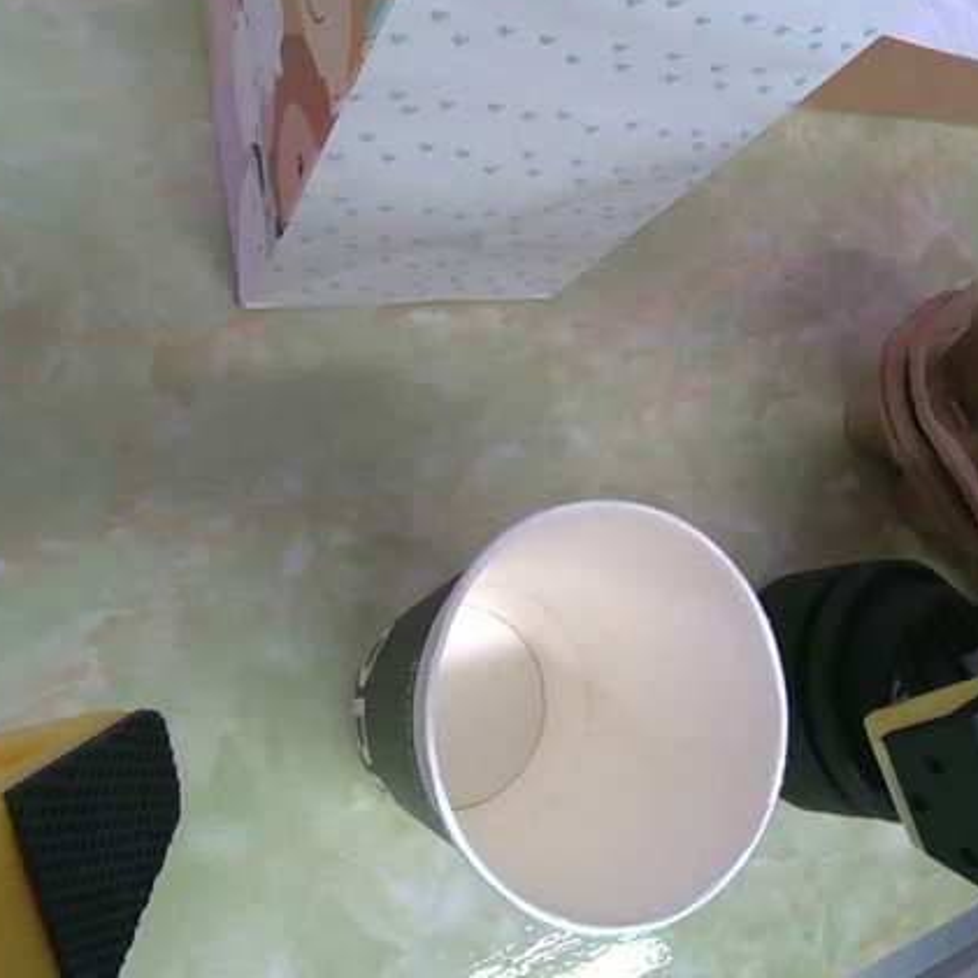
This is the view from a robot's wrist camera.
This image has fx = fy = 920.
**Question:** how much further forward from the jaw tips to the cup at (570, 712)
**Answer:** 136 millimetres

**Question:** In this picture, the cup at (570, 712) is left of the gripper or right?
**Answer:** Left

